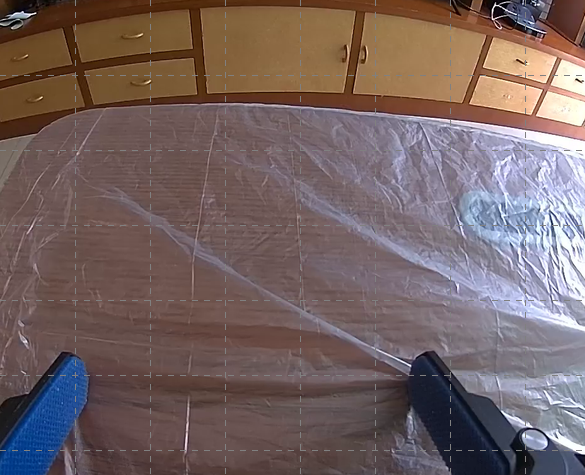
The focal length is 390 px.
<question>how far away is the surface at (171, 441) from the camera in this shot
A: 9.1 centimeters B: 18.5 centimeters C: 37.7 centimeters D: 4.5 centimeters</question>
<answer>A: 9.1 centimeters</answer>
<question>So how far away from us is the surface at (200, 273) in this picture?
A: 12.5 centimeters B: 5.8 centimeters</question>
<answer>A: 12.5 centimeters</answer>
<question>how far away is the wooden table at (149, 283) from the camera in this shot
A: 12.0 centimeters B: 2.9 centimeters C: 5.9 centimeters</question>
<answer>A: 12.0 centimeters</answer>
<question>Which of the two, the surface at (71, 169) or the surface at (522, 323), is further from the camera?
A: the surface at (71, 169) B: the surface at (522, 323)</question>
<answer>A: the surface at (71, 169)</answer>
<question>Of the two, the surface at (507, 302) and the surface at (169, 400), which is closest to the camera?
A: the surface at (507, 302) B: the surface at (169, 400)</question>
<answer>B: the surface at (169, 400)</answer>
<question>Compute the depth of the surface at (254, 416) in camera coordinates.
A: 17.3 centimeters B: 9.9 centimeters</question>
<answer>B: 9.9 centimeters</answer>
